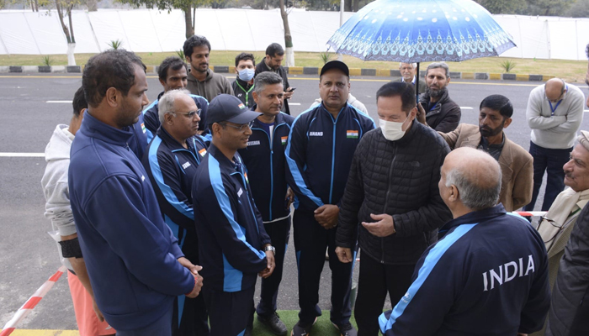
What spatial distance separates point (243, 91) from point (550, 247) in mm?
4141

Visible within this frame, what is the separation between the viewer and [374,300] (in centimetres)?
308

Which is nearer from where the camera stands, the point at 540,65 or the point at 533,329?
the point at 533,329

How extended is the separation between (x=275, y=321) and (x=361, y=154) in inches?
62.7

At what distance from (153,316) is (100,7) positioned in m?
74.1

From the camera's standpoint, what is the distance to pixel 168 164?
298 centimetres

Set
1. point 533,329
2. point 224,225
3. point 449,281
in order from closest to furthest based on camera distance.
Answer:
1. point 449,281
2. point 533,329
3. point 224,225

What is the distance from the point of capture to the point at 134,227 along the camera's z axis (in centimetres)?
205

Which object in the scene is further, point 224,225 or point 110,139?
point 224,225

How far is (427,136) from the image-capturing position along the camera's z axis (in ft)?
9.41

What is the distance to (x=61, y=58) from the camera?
63.2 ft

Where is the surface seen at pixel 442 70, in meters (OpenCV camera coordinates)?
(1.60, -1.06, 4.70)

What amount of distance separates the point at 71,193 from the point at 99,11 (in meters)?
23.6

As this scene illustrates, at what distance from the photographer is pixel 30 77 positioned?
14.8m

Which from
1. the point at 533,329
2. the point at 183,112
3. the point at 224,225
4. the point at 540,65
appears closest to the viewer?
the point at 533,329

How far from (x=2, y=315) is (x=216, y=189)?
2582mm

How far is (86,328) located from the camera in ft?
9.72

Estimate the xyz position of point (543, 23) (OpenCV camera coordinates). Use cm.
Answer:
(1232, -719, 2148)

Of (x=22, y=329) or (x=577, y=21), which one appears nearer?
(x=22, y=329)

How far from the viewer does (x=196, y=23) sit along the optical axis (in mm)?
22391

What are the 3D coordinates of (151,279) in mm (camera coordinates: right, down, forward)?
(-713, 557, 2168)

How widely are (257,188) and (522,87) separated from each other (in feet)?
44.0

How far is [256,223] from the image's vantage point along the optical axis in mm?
2928
